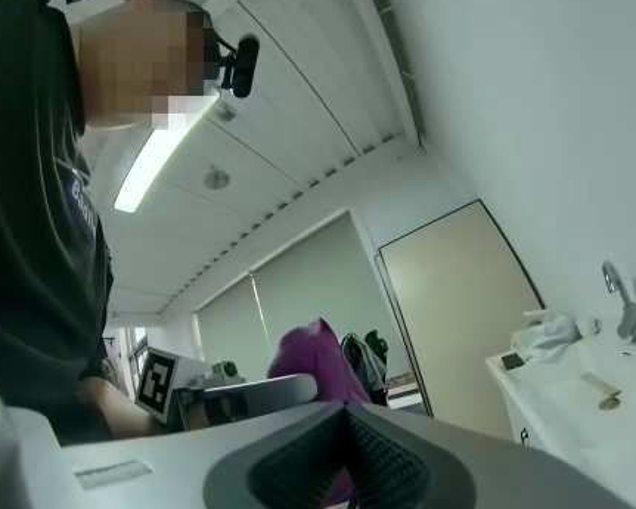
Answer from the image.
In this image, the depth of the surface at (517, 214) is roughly 39.1 inches.
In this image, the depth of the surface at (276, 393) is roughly 6.5 inches.
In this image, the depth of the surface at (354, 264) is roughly 99.9 inches.
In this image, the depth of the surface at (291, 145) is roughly 82.6 inches.
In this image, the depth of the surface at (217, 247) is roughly 124.9 inches.
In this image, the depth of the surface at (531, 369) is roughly 20.7 inches.
